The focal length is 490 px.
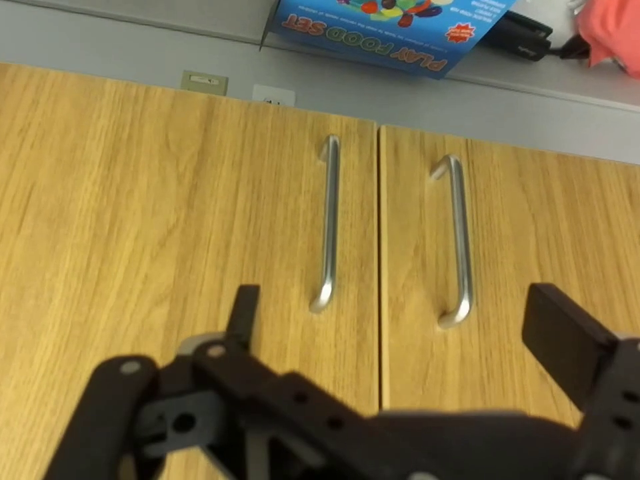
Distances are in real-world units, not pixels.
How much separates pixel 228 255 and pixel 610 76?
927 mm

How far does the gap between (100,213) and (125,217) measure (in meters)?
0.014

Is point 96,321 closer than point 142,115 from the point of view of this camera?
Yes

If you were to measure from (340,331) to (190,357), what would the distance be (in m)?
0.170

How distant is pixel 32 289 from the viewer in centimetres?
24.6

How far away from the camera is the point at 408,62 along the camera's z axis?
748mm

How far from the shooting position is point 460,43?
2.297ft

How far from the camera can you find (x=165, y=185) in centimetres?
28.6

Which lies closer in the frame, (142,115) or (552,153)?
(142,115)

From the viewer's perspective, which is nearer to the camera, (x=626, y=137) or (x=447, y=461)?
(x=447, y=461)

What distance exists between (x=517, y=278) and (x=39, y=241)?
0.283 meters

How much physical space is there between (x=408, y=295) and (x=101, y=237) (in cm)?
17.9

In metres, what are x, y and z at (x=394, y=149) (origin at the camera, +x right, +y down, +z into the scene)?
(0.050, -0.061, 0.333)

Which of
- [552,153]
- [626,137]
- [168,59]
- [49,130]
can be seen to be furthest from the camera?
[626,137]

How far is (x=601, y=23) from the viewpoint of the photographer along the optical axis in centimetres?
79.0

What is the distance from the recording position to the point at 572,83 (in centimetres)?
90.3

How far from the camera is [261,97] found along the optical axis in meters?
0.762

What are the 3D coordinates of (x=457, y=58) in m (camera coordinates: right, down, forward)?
(0.199, -0.265, 0.726)

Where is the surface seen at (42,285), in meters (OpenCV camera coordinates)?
(-0.145, 0.024, 0.248)

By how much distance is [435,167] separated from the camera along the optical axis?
0.326 meters

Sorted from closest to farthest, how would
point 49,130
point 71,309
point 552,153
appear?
point 71,309
point 49,130
point 552,153

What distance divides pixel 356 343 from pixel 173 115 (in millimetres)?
180

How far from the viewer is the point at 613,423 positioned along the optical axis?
0.087m
